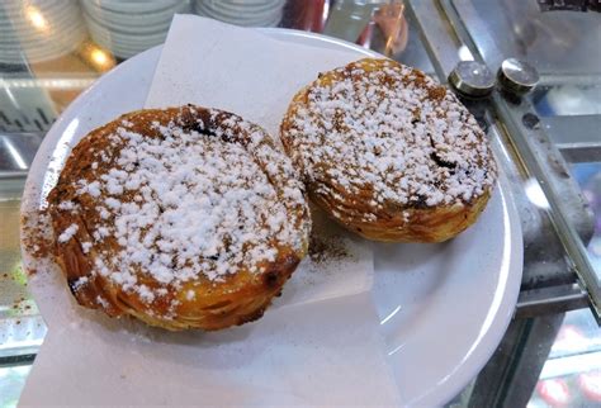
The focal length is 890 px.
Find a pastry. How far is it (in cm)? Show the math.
Pixel: (178, 219)
Opposite edges: (48, 212), (310, 224)
Size in the image = √((310 - 48)² + (224 - 212)²) = 262 px
Real size ≈ 7.8 cm
Depth = focal length × real size / size in the image = 890 × 7.8 / 262 = 26.5 cm
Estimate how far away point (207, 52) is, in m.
0.328
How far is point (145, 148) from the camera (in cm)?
27.9
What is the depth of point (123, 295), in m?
0.251
